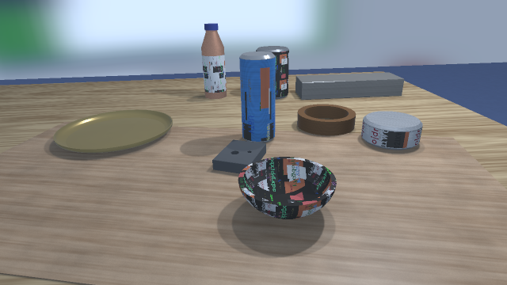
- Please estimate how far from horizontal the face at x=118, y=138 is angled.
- 0°
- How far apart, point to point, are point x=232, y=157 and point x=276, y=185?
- 9 cm
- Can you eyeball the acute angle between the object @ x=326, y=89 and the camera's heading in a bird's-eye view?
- 86°
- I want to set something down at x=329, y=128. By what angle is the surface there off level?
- 90°
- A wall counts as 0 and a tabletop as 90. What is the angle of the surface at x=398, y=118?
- 90°
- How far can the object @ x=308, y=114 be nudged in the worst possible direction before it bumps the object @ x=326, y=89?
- 12 cm
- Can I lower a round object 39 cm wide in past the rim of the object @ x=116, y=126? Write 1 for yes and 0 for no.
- 0
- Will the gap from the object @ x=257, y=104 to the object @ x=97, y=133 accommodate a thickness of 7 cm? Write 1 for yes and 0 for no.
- 1
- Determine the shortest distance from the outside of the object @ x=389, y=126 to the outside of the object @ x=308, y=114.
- 2 cm
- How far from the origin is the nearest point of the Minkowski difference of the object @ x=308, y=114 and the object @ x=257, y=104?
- 5 cm
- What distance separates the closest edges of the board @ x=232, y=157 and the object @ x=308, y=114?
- 11 cm
